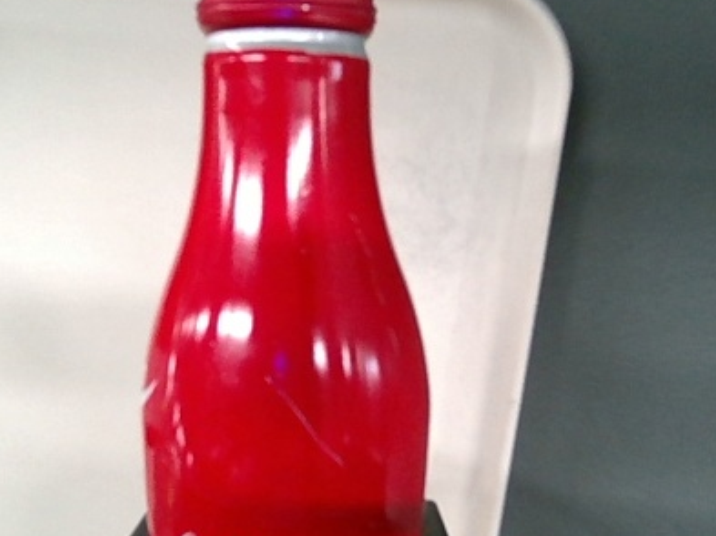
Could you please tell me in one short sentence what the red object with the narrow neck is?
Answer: It is a bottle.
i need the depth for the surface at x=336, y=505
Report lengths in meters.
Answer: 0.11 m
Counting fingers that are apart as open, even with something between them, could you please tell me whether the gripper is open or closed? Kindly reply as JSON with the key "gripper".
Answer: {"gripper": "open"}
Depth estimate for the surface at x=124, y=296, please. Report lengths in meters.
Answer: 0.26 m
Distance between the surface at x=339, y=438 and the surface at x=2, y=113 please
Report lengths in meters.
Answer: 0.23 m
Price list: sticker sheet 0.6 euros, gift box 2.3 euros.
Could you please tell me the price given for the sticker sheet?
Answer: 0.6 euros
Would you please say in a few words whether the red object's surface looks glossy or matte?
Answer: Glossy, with bright reflections
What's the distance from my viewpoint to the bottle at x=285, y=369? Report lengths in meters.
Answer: 0.10 m
